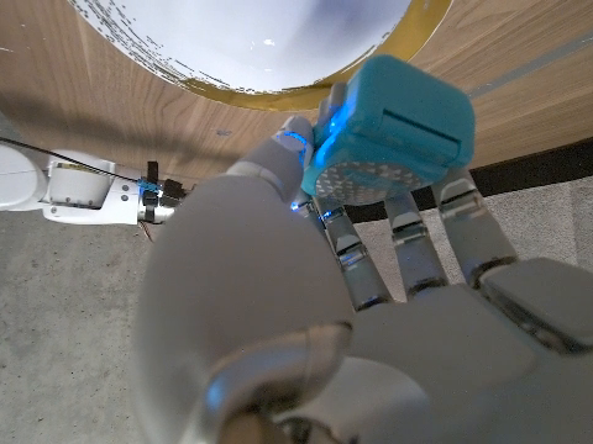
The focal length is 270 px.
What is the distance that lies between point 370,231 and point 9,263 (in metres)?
0.836

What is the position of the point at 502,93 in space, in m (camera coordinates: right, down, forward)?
(0.227, -0.130, 0.300)

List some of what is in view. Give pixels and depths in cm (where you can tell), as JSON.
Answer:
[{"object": "plate", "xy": [267, 49], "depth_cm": 24.9}, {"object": "phone", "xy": [389, 130]}]

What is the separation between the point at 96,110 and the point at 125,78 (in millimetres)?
98

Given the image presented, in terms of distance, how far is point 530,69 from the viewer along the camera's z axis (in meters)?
0.263

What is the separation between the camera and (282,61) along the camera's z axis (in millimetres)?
261

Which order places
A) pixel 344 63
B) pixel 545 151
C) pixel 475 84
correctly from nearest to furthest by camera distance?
pixel 344 63 → pixel 475 84 → pixel 545 151

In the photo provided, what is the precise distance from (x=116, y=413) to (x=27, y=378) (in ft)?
0.671

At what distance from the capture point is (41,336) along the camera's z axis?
64.0 centimetres

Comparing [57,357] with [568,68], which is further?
[57,357]

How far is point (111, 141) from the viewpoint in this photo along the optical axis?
45.6 cm

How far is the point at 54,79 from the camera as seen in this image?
30.7cm

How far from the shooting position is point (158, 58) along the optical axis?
0.836 ft

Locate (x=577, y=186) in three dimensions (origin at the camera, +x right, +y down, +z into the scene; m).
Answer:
(0.390, -0.044, 0.368)

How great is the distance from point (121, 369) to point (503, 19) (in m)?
0.927

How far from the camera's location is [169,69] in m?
0.266

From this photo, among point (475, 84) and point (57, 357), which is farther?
point (57, 357)

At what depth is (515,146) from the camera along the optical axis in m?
0.423
